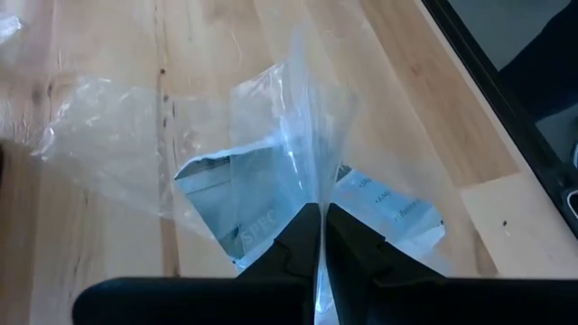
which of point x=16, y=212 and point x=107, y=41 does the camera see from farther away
point x=107, y=41
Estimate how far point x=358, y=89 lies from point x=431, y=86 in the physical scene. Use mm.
54
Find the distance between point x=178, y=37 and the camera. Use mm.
244
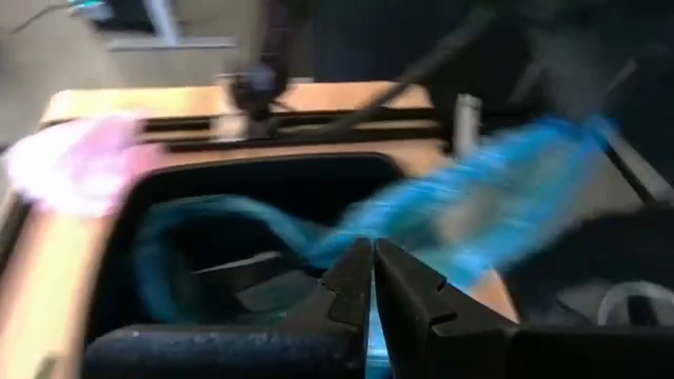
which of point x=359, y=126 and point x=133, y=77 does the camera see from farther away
point x=133, y=77
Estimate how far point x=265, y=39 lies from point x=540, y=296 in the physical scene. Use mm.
1129
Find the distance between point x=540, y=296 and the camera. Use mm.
1098
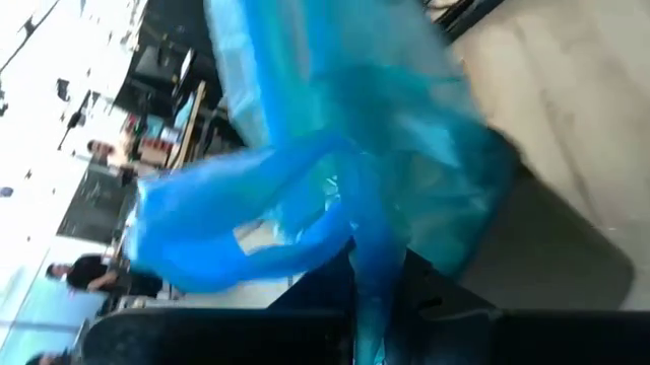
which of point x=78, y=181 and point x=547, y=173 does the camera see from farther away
point x=78, y=181
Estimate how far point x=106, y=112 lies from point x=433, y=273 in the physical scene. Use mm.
4751
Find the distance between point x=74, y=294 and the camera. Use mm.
3500
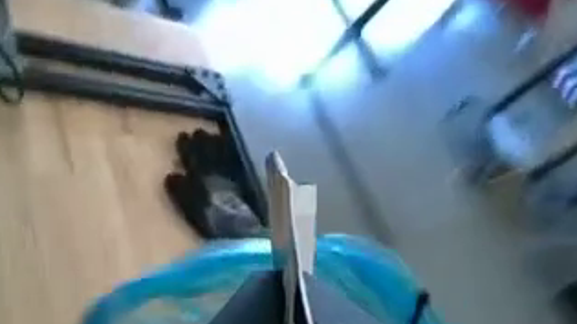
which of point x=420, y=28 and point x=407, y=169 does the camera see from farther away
point x=420, y=28
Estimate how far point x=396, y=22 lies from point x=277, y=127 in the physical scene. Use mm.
1692
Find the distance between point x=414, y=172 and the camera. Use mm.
3059
